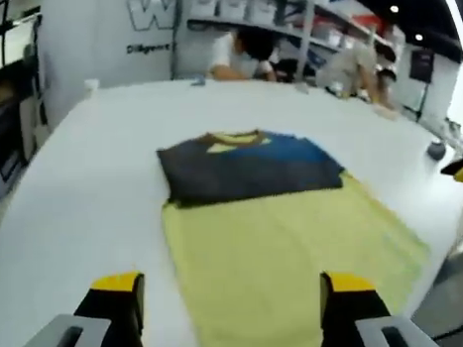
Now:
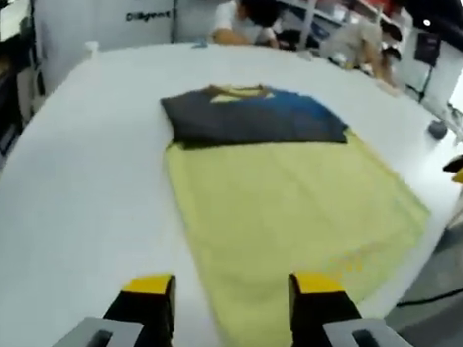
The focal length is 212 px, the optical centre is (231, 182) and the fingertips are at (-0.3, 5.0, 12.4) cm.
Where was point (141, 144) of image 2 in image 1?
[138, 201]
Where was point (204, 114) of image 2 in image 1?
[200, 168]
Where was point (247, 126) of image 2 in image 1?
[242, 180]
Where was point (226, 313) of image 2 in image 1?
out of view
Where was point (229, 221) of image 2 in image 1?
[224, 283]
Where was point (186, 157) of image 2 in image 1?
[183, 217]
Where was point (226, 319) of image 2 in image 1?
out of view
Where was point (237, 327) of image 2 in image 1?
out of view
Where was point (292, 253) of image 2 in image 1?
[285, 311]
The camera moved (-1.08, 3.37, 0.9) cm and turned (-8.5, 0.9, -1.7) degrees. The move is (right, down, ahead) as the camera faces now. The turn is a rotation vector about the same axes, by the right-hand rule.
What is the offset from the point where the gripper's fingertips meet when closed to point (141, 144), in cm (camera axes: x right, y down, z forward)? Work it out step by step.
Match in image 1: (138, 201)
Lens distortion: too large to triangulate
Depth by eye ~ 26.3 cm
Right of the camera ~ -12.1 cm
Down from the camera ~ -5.2 cm
Offset = (right, down, depth) - fingertips = (-12.1, -5.2, 26.3) - (-0.3, 5.0, 12.4) = (-11.8, -10.2, 13.9) cm
Between the fingers? no
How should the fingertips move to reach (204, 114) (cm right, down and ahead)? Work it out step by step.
Match in image 1: (200, 168)
Lens distortion: too large to triangulate
Depth by eye ~ 32.3 cm
Right of the camera ~ -4.3 cm
Down from the camera ~ -10.8 cm
Offset = (right, down, depth) - fingertips = (-4.3, -10.8, 32.3) - (-0.3, 5.0, 12.4) = (-4.0, -15.8, 19.9) cm
Between the fingers? no
